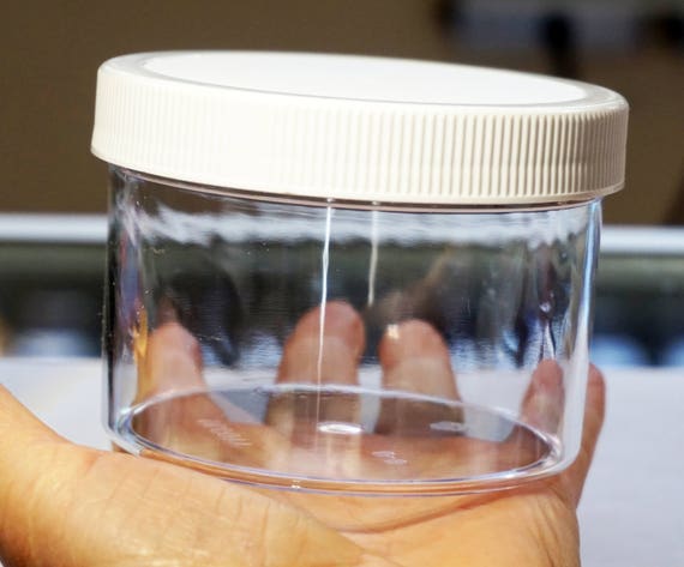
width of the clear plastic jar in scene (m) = 0.089
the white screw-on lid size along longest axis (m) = 0.086
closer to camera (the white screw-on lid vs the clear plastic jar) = white screw-on lid
